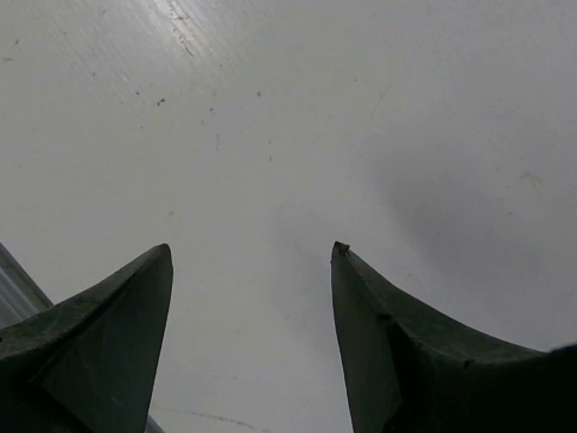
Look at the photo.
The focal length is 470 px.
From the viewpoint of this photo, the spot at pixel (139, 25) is 269 millimetres away.
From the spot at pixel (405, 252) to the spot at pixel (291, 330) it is 99 millimetres.
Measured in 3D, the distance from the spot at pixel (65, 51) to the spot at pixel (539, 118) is 282 millimetres.
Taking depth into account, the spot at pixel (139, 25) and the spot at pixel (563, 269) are 293 millimetres apart.
